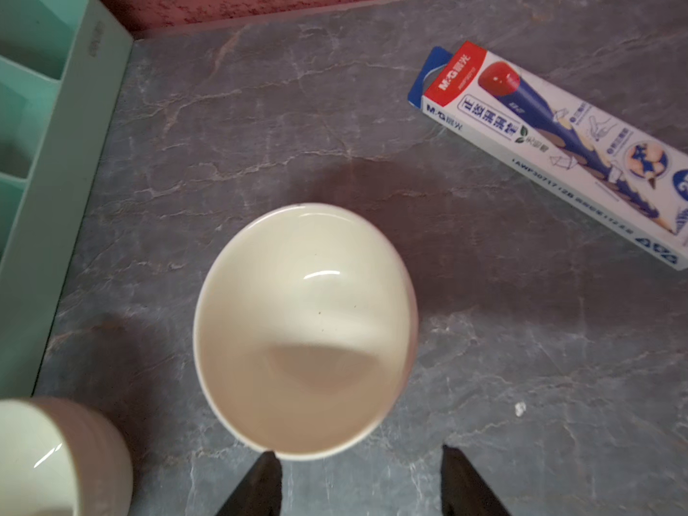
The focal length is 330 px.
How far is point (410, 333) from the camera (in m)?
0.145
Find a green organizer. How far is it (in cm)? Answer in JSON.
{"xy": [11, 69], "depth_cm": 24.6}
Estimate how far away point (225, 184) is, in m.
0.256
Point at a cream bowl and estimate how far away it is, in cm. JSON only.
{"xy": [308, 321], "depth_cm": 21.4}
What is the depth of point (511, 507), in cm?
17.7
